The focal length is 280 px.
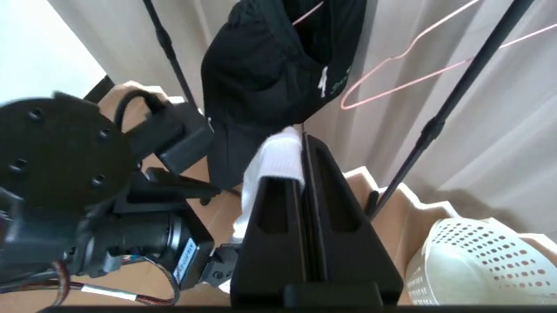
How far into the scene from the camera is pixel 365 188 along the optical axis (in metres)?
1.418

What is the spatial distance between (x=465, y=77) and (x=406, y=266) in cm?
100.9

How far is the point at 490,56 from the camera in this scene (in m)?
0.422

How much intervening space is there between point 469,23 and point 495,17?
0.045 metres

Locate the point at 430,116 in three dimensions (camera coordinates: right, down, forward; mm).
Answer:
(482, -127, 894)

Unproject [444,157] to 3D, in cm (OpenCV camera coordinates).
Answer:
(62.7, 0.6, 106.6)

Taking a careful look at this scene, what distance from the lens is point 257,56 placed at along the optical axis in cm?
50.7

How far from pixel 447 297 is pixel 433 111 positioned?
0.774 meters

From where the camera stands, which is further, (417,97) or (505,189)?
(505,189)

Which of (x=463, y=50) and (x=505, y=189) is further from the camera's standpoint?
(x=505, y=189)

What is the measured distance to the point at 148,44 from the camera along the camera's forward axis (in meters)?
1.324

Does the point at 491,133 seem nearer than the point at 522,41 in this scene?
No

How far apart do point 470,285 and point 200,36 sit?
1470 mm

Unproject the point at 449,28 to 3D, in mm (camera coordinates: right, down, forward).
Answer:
(401, -300, 660)

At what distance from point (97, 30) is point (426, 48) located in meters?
1.521

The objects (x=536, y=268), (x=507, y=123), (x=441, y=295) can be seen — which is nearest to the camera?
(x=507, y=123)

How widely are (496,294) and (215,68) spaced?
131.7cm

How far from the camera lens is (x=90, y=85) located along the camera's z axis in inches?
67.59

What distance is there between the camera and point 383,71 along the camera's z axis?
0.847 meters

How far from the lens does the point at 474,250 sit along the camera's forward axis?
1.135 meters

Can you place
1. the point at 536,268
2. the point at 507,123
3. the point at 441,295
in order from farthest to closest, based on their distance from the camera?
the point at 441,295
the point at 536,268
the point at 507,123

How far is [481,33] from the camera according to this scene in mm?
628

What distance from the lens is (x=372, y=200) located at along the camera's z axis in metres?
1.365
